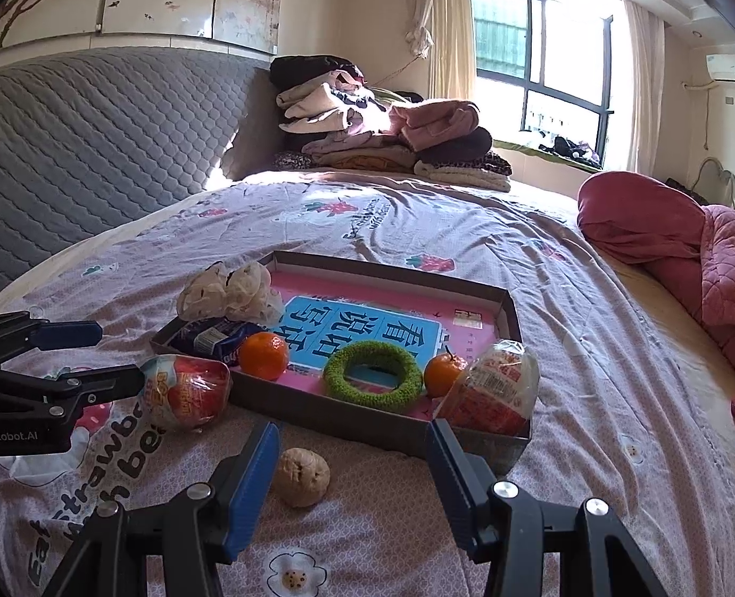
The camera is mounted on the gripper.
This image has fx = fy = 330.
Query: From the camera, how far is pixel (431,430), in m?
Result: 0.105 m
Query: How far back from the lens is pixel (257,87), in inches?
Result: 45.7 in
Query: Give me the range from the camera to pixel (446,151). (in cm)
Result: 113.9 cm
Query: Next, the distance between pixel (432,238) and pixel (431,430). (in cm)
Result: 49.2 cm
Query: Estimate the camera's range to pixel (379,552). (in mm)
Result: 135 mm
